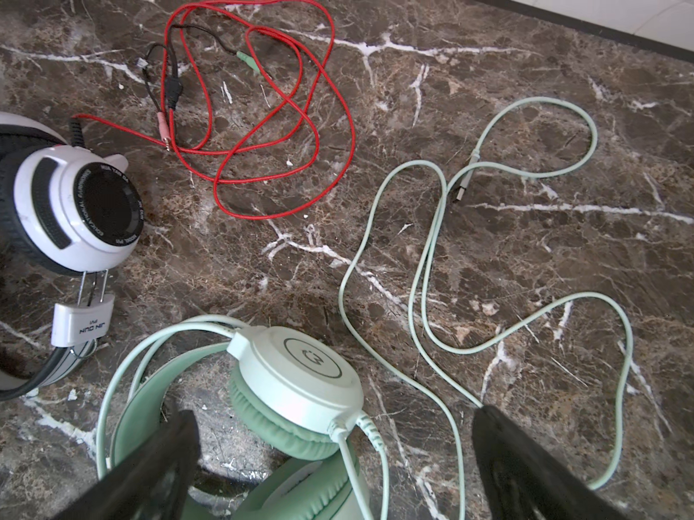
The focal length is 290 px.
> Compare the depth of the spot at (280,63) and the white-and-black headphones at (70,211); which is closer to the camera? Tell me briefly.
The white-and-black headphones at (70,211), by the look of it.
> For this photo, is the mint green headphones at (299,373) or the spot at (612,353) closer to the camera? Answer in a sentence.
The nearer one is the mint green headphones at (299,373).
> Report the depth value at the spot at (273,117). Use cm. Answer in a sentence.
The camera is 31.1 cm from the spot at (273,117).
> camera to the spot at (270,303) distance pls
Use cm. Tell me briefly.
About 28.5 cm.
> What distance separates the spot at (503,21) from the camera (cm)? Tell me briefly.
Roughly 33.1 cm from the viewpoint.
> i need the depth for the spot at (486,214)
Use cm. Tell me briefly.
30.1 cm or so.
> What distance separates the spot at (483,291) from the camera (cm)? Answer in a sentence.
The depth is 29.1 cm.
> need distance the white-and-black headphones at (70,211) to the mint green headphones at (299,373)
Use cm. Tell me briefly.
About 19.0 cm.
